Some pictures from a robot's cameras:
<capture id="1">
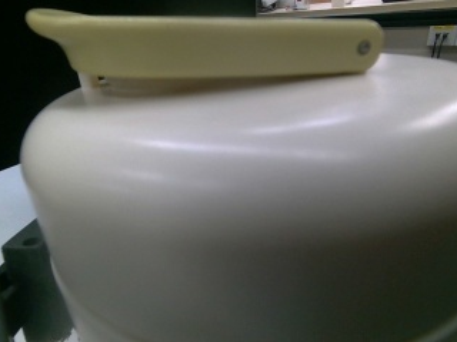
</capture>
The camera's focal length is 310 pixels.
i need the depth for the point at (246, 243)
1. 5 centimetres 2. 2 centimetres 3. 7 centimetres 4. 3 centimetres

1

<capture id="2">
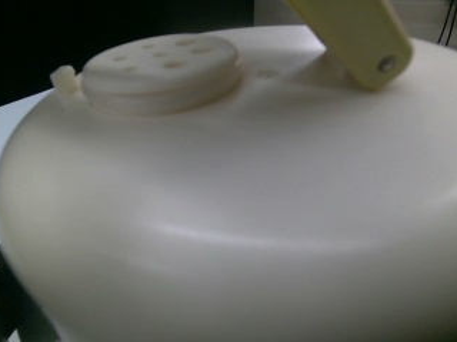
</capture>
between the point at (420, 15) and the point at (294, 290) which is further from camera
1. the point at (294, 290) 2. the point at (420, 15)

2

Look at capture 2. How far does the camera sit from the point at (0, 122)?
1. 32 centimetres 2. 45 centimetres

1

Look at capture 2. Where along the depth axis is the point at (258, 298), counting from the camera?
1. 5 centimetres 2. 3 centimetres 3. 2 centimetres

1

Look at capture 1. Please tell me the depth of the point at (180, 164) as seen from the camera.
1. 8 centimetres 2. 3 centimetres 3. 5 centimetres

3

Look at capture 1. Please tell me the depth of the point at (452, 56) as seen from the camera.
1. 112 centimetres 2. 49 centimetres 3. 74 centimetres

1

